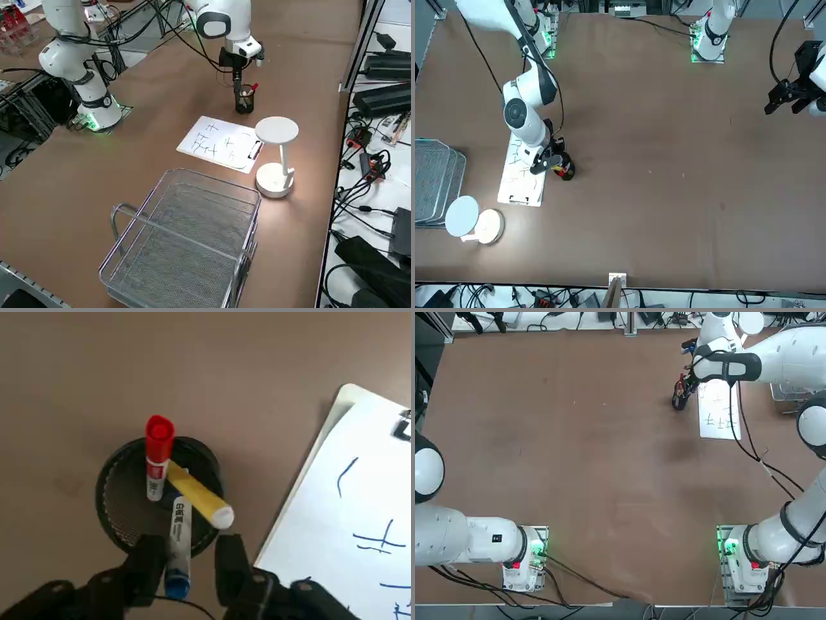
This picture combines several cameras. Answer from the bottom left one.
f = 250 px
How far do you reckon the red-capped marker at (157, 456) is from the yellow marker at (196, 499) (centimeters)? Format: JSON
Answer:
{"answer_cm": 3.8}
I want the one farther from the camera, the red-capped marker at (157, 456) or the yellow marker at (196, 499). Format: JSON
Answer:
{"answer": "yellow marker"}
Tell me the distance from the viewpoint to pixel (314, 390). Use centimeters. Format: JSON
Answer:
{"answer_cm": 24.1}
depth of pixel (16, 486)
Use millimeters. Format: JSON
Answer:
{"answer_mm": 271}
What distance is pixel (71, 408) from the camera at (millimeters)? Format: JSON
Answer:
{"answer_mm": 254}
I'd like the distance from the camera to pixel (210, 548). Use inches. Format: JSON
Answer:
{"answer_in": 10.7}
